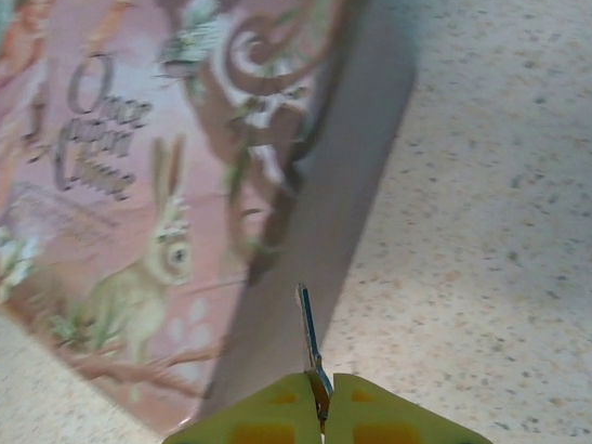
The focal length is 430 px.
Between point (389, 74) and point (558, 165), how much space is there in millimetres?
79

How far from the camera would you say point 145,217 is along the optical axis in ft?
0.512

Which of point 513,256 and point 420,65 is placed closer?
point 513,256

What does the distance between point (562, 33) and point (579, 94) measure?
0.096 feet

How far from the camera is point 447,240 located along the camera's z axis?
0.608ft

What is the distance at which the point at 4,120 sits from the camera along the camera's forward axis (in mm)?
216

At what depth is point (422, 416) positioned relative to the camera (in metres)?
0.069

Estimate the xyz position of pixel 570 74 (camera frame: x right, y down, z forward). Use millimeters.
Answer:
(115, -62, 173)

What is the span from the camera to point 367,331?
19.5 centimetres

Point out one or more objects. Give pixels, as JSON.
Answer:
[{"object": "key", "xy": [310, 329]}]

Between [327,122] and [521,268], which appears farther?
[521,268]

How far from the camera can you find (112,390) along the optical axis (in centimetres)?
15.0

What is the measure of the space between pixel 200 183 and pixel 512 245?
0.127 meters

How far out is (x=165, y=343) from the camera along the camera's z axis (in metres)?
0.142

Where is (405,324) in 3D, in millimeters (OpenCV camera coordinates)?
(50, 46, 188)

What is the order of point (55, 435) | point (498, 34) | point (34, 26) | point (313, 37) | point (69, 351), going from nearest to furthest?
1. point (313, 37)
2. point (69, 351)
3. point (498, 34)
4. point (34, 26)
5. point (55, 435)

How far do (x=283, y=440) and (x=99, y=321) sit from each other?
0.375 feet

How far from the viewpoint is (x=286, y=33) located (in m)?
0.139
